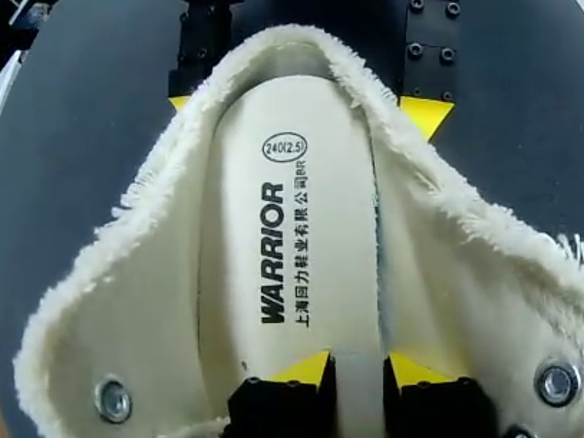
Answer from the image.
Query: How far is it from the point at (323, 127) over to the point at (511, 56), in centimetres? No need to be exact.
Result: 13 centimetres
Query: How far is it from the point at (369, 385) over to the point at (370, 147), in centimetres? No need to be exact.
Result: 8 centimetres
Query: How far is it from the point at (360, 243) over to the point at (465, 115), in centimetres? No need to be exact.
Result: 9 centimetres
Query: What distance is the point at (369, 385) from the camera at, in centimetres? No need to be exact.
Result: 9 centimetres
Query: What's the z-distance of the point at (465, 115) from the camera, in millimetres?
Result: 126 millimetres
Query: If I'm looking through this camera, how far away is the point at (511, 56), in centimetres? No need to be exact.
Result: 13 centimetres
